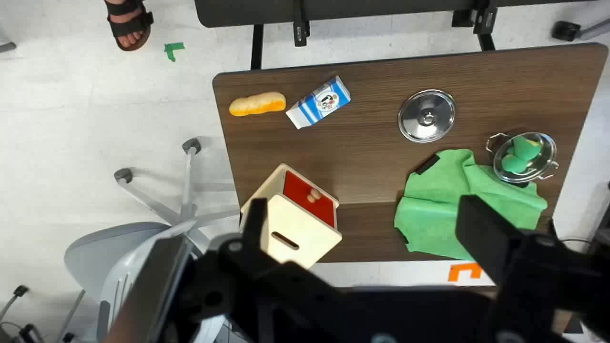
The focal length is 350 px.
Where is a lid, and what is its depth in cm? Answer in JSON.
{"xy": [426, 116], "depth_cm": 61.0}
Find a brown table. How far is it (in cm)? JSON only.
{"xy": [367, 153], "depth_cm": 65.4}
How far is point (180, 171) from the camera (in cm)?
157.8
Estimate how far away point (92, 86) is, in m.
1.387
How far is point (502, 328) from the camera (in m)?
0.071
